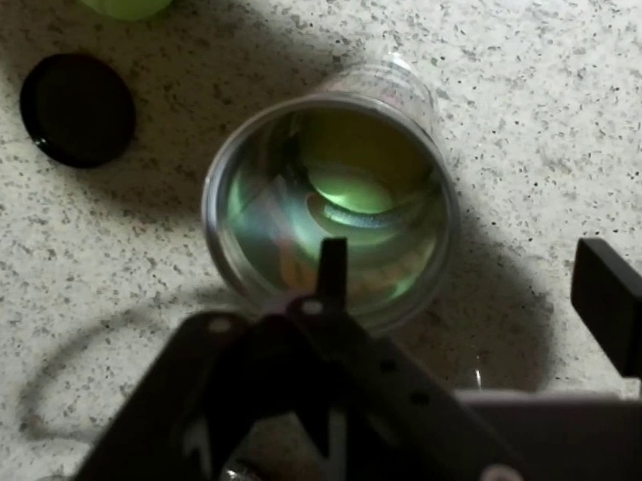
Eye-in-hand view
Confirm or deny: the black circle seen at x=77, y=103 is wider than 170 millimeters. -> Nope
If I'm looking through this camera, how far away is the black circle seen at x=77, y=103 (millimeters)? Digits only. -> 383
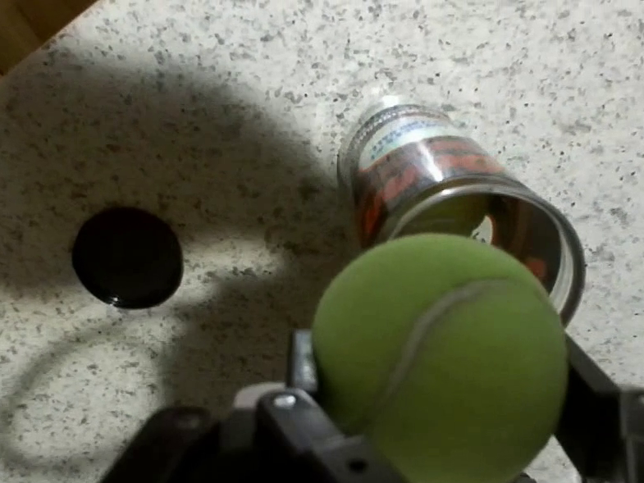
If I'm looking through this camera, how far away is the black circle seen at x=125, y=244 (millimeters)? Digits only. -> 428
